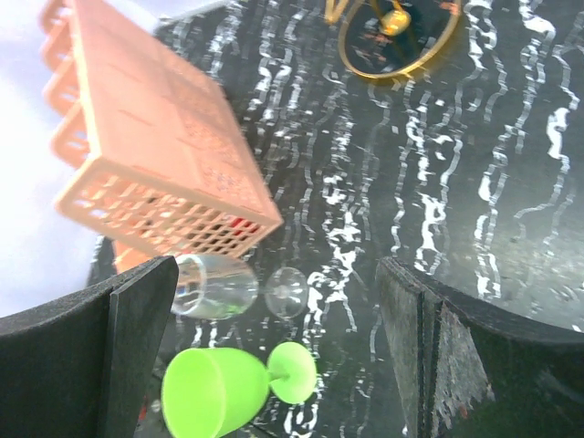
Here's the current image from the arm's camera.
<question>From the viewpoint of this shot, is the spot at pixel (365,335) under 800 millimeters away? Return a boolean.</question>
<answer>True</answer>
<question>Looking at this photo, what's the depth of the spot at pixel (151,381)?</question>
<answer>594 millimeters</answer>
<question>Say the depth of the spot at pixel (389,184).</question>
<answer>440 millimeters</answer>
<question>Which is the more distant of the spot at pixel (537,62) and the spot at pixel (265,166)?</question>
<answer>The spot at pixel (265,166)</answer>
